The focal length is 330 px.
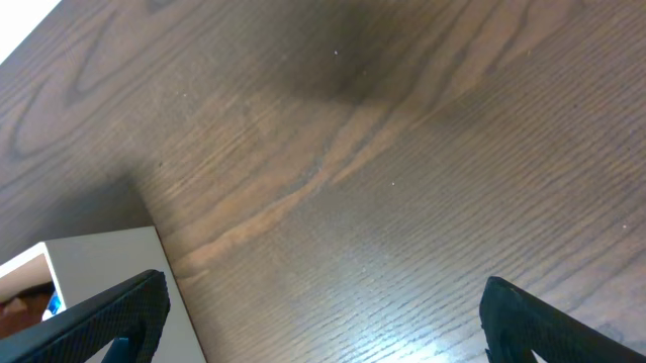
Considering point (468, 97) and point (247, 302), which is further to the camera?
point (247, 302)

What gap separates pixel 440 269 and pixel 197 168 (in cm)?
22.7

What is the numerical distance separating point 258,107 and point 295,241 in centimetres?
12.1

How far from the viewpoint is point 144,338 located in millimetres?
85

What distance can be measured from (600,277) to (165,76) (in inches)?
15.41

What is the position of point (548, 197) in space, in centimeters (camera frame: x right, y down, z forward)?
(15.8, 1.1, 22.9)

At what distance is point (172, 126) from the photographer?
1.027 feet

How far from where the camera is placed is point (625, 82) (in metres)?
0.220

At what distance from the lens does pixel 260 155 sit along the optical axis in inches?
11.33

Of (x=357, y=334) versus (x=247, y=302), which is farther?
(x=247, y=302)

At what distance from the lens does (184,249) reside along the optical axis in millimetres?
305

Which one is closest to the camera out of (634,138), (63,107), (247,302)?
(634,138)

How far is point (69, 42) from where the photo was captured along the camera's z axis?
1.155ft

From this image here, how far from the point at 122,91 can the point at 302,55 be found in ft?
0.638

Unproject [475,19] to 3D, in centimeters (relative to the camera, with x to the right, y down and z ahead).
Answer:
(11.5, -12.2, 24.6)

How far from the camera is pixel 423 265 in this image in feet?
0.819

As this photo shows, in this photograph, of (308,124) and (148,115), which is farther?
(148,115)

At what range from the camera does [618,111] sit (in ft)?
0.724

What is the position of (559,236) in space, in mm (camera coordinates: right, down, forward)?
(164, 38, 227)

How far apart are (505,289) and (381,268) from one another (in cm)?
18.0

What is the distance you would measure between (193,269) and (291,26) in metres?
0.236

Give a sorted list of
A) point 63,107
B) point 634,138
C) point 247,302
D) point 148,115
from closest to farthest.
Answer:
point 634,138
point 247,302
point 148,115
point 63,107

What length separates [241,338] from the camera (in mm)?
287
